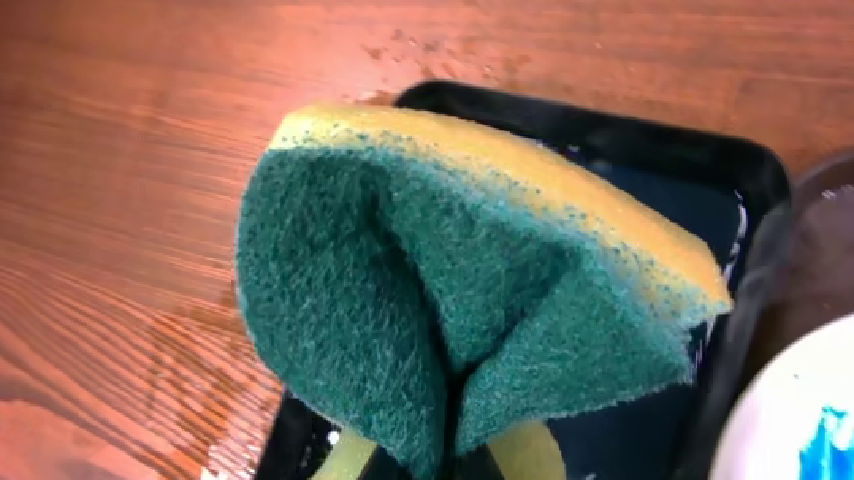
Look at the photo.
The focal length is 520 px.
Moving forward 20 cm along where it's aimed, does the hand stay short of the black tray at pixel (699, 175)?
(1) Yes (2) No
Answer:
2
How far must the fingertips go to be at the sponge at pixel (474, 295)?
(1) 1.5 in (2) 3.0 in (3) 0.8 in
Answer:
1
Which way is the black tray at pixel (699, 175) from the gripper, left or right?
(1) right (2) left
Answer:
1
